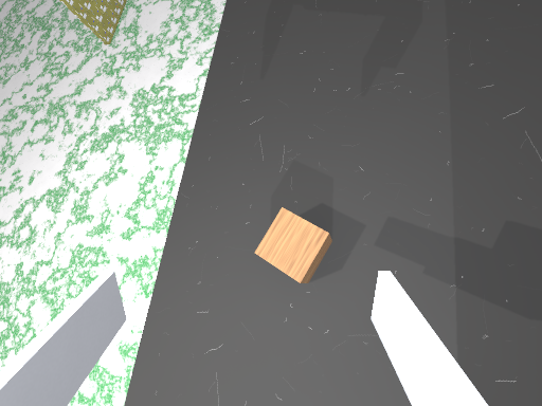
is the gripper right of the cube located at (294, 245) nope
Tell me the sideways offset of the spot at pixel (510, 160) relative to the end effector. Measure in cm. Compared with the fingertips, the spot at pixel (510, 160) sits off to the side by 22.4cm to the right.
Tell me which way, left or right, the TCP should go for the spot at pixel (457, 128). In this image, the spot at pixel (457, 128) sits on the gripper's right.
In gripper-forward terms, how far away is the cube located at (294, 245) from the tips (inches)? The forward offset of the cube located at (294, 245) from the gripper's fingertips along the tool axis is 4.2in.
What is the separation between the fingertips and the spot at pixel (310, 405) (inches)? Distance from the claw tips to the spot at pixel (310, 405) is estimated at 7.3in.
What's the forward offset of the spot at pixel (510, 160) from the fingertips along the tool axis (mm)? The fingertips would come level with the spot at pixel (510, 160) after a forward move of 148mm.
